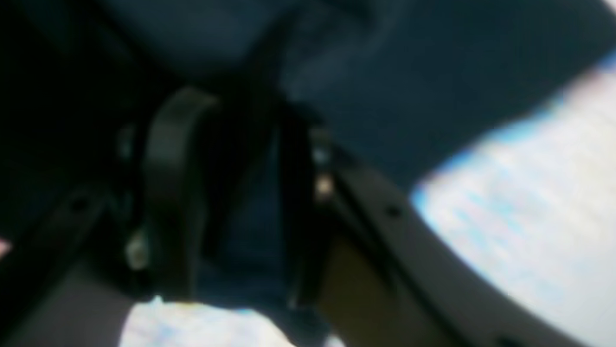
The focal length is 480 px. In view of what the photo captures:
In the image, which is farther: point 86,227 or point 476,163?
point 476,163

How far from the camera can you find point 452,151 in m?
0.216

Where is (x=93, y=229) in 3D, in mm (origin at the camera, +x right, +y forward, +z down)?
(-36, 75, 9)

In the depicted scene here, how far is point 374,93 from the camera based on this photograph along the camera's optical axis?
0.189 metres

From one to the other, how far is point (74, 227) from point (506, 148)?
0.764ft

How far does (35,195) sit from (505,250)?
0.245 meters

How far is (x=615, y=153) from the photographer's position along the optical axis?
29.5 centimetres

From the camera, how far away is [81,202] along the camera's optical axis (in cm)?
8.1

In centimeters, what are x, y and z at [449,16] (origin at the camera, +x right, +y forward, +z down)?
(5.2, 19.0, -6.0)

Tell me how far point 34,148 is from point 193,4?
0.237 feet

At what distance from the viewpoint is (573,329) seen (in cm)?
34.1

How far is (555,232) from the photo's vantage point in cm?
29.7

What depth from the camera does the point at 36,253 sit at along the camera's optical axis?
0.068m

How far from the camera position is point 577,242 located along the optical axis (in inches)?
12.20

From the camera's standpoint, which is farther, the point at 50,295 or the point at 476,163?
the point at 476,163

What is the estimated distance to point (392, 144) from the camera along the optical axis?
20.1 cm

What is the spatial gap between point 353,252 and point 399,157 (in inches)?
4.90

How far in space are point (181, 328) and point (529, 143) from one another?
0.657 feet

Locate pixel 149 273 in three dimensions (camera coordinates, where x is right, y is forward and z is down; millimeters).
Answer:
(-33, 95, 21)

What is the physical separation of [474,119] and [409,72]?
0.040 m
